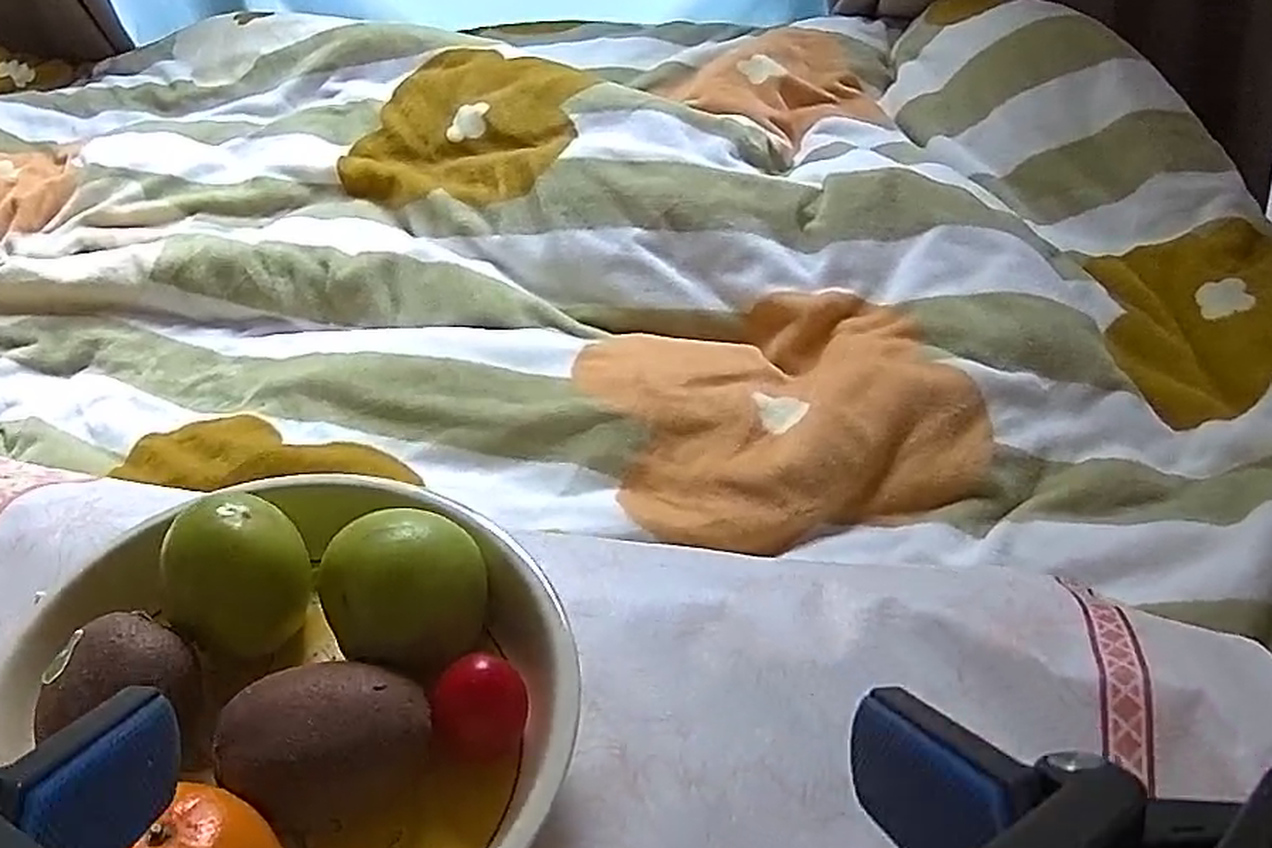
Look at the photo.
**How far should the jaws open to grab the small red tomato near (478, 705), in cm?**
3 cm.

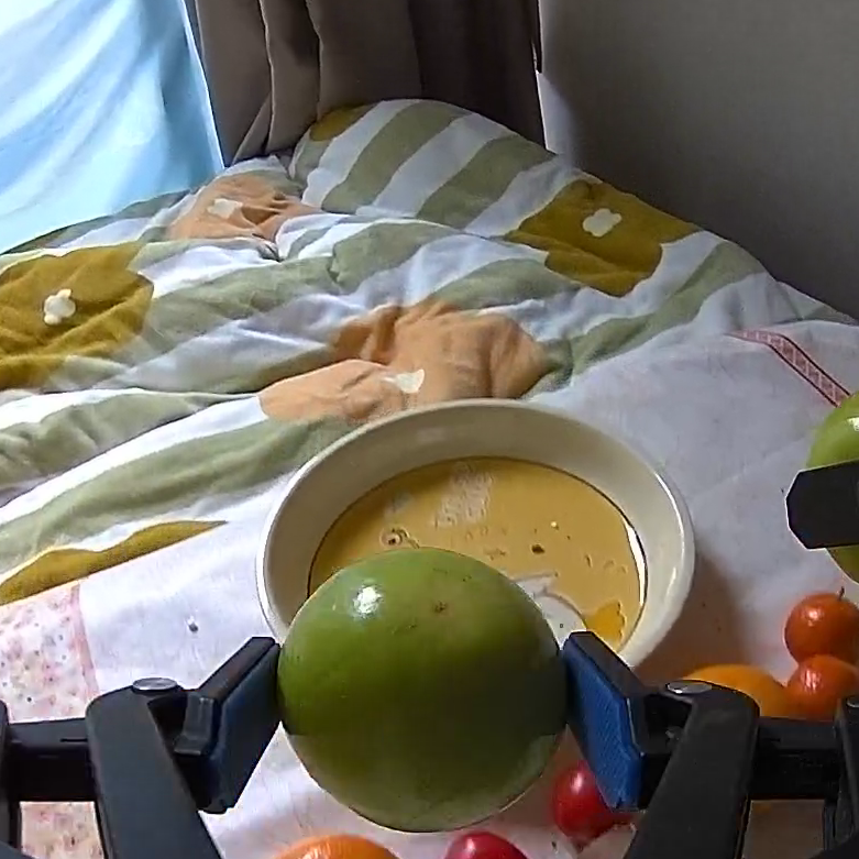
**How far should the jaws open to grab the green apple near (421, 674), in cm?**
5 cm.

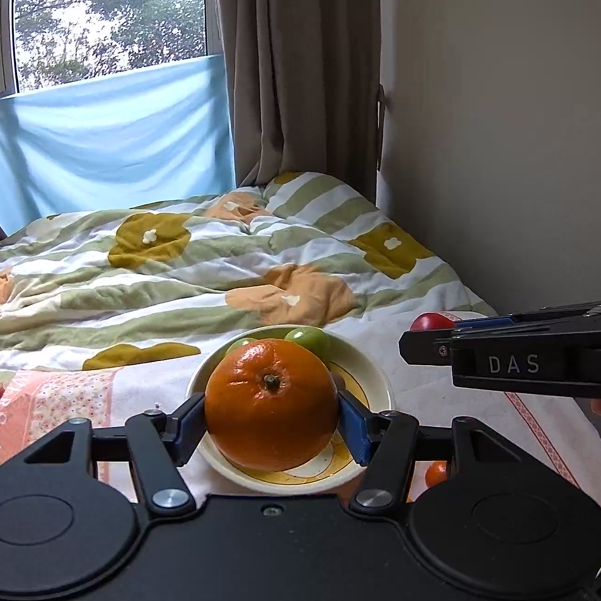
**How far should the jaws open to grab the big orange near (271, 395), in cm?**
5 cm.

